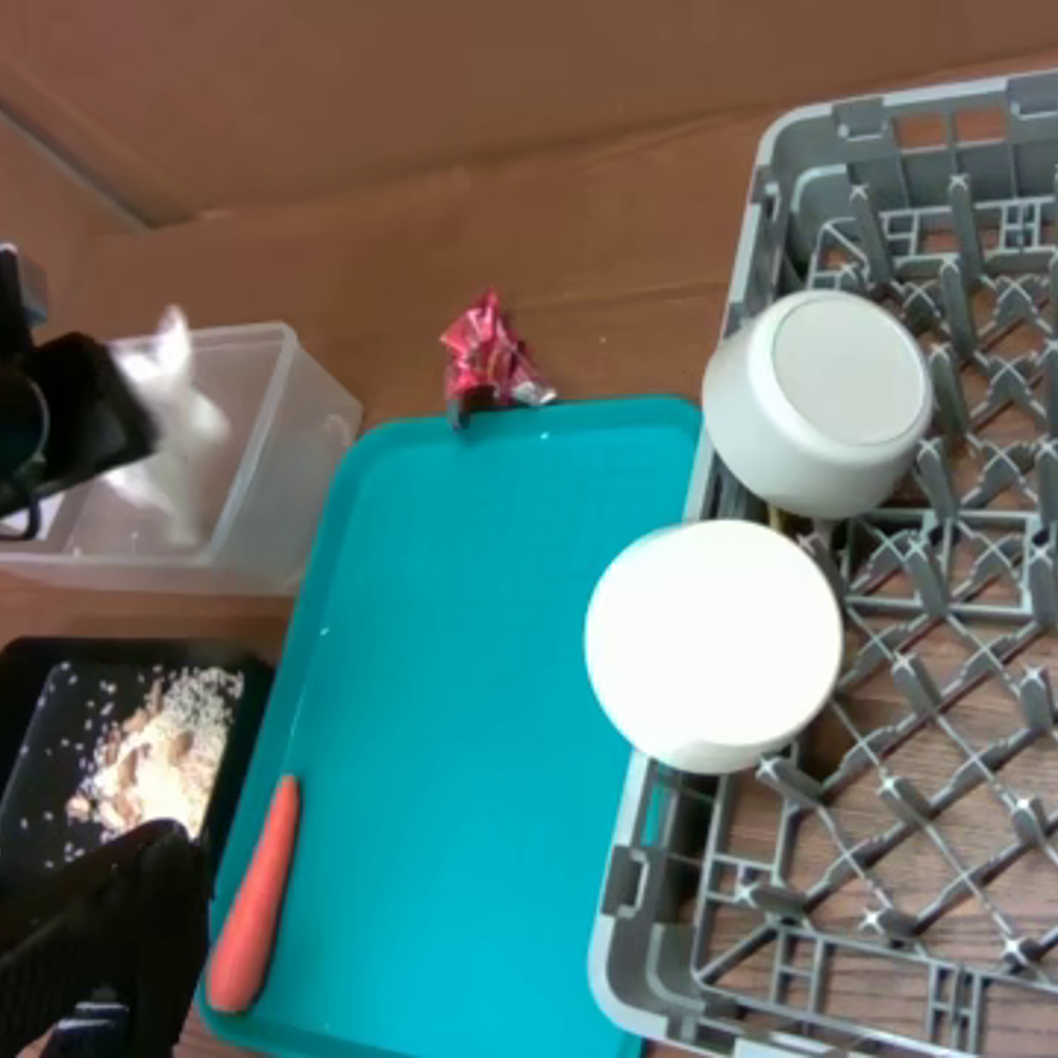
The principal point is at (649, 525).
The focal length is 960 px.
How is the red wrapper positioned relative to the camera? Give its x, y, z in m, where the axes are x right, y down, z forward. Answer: (-0.107, -0.099, 0.657)
